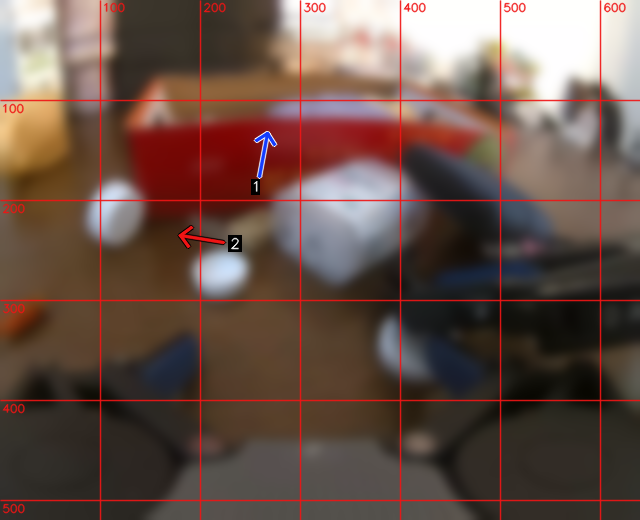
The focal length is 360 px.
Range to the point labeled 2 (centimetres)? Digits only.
22.9

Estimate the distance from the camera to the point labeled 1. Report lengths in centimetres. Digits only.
22.1

